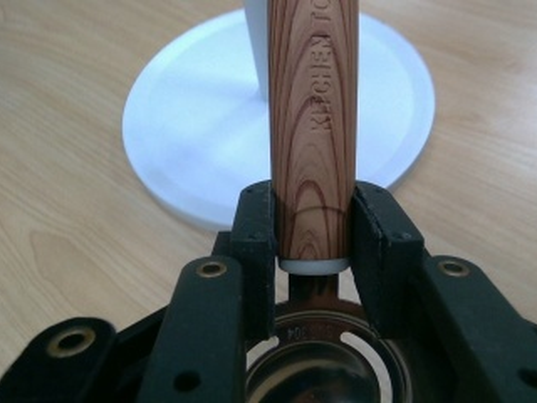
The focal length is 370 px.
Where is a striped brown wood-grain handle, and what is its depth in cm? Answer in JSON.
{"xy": [312, 32], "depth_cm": 9.0}
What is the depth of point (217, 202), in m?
0.204
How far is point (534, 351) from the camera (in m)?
0.052
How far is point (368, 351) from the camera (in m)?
0.084
